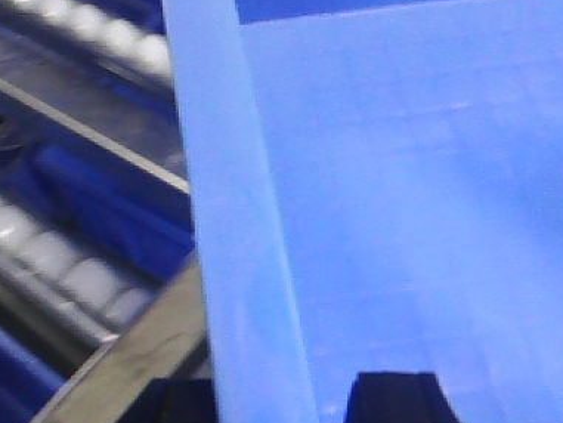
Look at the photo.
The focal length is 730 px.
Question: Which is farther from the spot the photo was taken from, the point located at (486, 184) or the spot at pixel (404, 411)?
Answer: the point located at (486, 184)

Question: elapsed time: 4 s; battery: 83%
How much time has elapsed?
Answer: 4 seconds have elapsed.

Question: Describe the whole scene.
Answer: A light blue bin with a raised edge fills the right side of the view. On the left are rows of white rollers on metal rails, with darker blue areas between them. Two dark gripper tips show at the bottom, and the picture is a bit blurry.

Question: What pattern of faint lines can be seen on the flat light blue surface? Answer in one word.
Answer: Grid

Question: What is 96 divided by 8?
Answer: It is 12.

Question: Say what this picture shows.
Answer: It shows a close, slightly blurry view of a light blue bin beside rows of white rollers, with dark gripper tips at the bottom edge.

